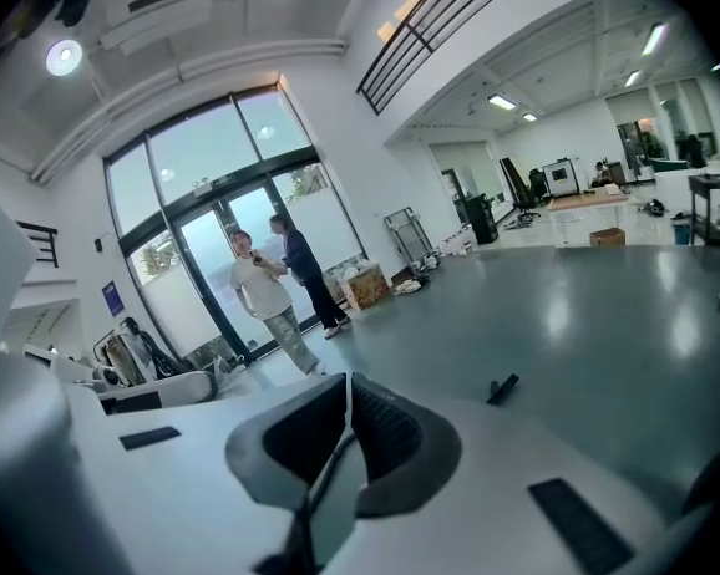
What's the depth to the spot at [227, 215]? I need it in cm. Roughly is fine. Close to 236 centimetres.
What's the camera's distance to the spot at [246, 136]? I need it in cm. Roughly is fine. About 233 centimetres.
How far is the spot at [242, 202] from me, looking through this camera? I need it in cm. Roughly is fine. I'd say 245 centimetres.
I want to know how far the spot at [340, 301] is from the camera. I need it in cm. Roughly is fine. Estimated at 321 centimetres.
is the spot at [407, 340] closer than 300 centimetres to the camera Yes.
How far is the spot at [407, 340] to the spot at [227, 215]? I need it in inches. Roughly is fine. Approximately 117 inches.
